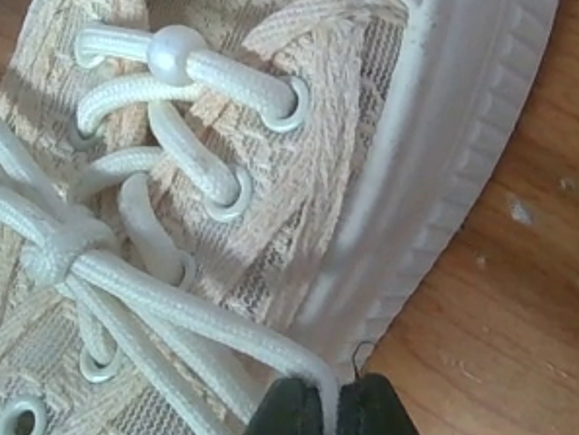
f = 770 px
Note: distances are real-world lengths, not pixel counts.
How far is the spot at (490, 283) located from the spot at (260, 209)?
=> 5.6 cm
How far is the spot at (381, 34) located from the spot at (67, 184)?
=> 6.3 cm
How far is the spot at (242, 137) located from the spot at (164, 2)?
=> 4.8 cm
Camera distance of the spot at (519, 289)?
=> 14.3 cm
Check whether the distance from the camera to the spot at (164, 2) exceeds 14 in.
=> no
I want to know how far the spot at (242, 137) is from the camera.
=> 11.6 cm
